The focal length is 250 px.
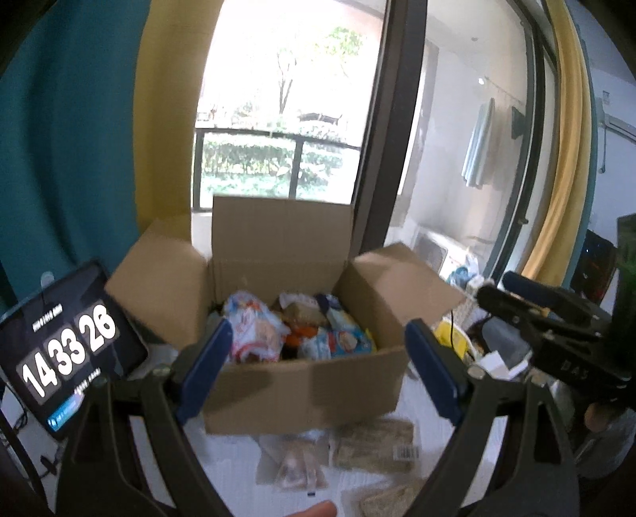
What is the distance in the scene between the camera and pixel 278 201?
417 mm

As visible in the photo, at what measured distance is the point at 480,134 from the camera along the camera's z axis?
3.966 ft

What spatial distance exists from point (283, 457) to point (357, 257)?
1.243ft

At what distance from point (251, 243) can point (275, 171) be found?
4.757ft

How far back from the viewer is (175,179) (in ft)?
0.96

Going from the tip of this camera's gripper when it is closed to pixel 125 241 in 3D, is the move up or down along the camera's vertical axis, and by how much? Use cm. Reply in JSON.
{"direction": "up", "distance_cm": 5.5}

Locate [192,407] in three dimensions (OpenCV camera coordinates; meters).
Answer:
(-0.045, 0.055, 0.068)

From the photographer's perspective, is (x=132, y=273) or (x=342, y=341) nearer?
(x=132, y=273)

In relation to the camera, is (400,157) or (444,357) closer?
(444,357)

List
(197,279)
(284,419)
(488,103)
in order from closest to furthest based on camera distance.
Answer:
1. (284,419)
2. (197,279)
3. (488,103)

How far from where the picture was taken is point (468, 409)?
0.175ft

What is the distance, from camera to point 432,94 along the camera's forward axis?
1.55m

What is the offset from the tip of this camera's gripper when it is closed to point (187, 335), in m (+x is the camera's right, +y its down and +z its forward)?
(-0.139, 0.050, 0.097)

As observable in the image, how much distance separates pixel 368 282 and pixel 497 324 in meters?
0.36

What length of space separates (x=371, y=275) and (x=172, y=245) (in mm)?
335

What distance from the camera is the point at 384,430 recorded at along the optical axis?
26.3cm

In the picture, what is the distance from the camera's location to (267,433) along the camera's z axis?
23.5 cm

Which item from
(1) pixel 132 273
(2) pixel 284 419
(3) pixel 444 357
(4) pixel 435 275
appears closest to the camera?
(3) pixel 444 357

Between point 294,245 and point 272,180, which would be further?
point 272,180

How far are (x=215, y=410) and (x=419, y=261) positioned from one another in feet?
1.31

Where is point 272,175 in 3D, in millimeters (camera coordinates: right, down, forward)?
(-323, -609, 1724)

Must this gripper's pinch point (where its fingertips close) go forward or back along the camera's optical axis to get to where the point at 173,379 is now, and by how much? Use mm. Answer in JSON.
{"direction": "back", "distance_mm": 65}

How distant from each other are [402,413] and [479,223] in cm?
188.0

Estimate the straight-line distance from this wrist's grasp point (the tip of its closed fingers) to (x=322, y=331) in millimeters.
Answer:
235

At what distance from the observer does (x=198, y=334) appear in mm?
254

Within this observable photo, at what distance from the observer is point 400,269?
41.8 cm

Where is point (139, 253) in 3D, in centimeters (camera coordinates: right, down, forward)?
(-21.2, -0.4, 23.6)
